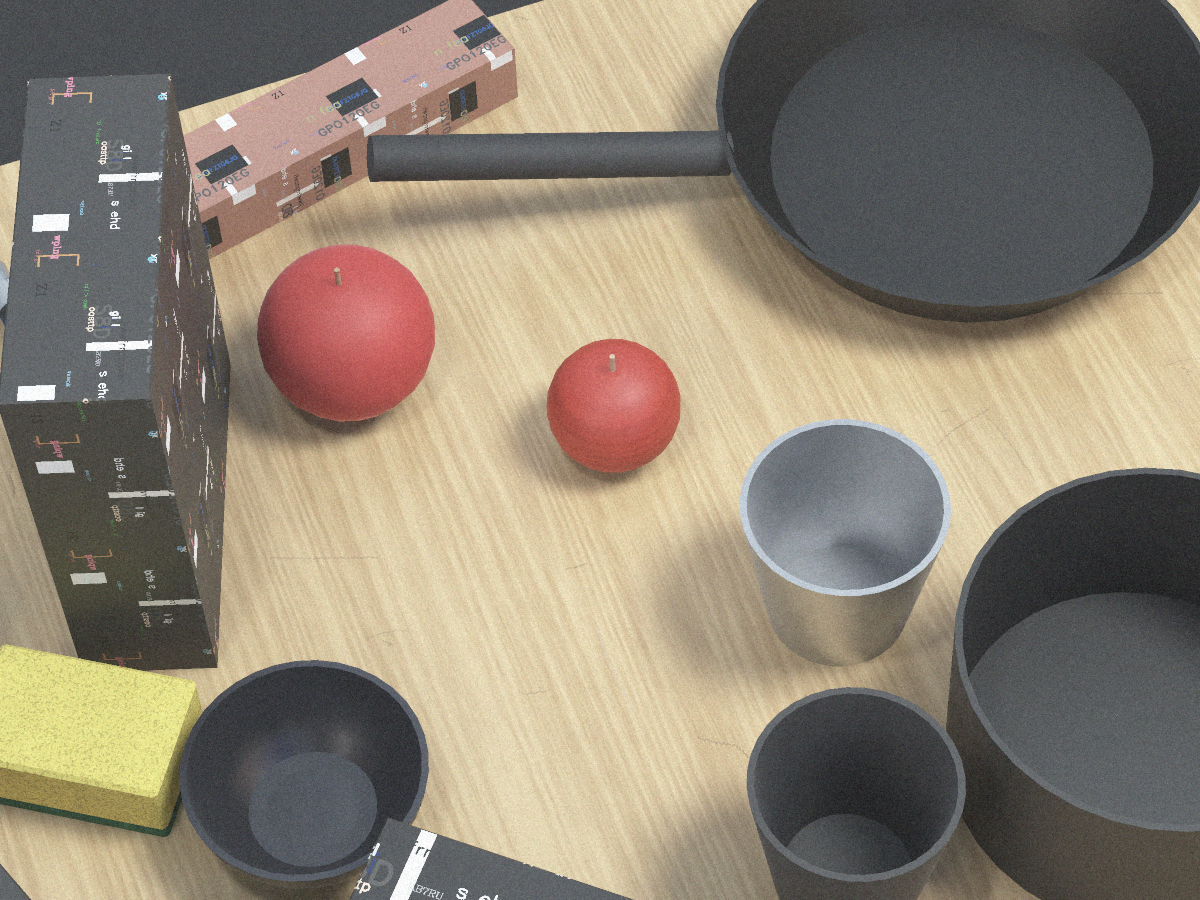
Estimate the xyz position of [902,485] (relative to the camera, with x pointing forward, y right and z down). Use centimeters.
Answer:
(134.6, 13.1, 1.5)

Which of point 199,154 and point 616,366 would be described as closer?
point 616,366

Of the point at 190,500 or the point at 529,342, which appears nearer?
the point at 190,500

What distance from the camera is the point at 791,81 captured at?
154.1 centimetres

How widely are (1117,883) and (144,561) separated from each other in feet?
1.379

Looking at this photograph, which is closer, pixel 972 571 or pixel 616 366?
pixel 972 571

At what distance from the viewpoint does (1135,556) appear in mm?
1352

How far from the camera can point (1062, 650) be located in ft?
4.460

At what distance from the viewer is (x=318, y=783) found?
52.39 inches

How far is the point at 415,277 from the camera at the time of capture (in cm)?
148.7

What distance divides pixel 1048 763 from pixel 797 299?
0.887 ft

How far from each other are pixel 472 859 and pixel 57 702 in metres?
0.205

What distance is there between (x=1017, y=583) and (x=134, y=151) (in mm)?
416

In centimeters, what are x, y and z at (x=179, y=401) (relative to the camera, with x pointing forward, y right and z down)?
(127.7, -17.3, -2.0)

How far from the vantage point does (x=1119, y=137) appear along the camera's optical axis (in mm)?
1520

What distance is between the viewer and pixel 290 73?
2360 mm

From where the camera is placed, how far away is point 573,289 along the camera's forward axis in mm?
1481
